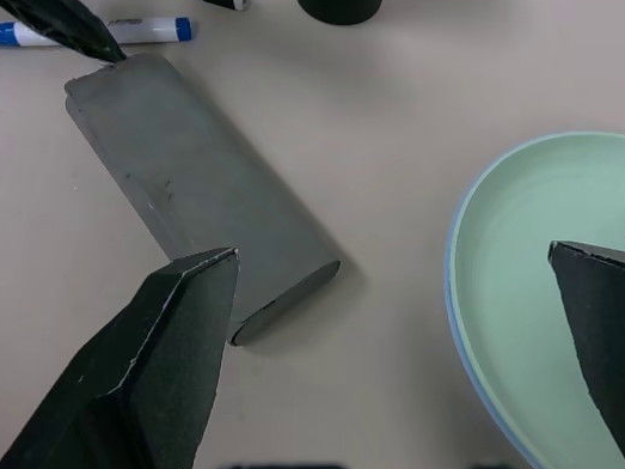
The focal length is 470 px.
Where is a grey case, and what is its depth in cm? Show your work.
Pixel: (204, 194)
Edge pixels: (144, 222), (246, 147)
Size in the image = √((246 - 144)² + (222 - 147)²) = 127 px
Actual size ≈ 6.2 cm
Distance = focal length × actual size / size in the image = 470 × 6.2 / 127 = 22.9 cm
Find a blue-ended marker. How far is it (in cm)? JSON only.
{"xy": [129, 31], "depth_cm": 28.7}
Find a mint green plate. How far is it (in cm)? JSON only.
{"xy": [583, 187], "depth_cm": 25.8}
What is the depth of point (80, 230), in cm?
23.2
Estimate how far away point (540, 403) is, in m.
0.199
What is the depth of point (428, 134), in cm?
27.6
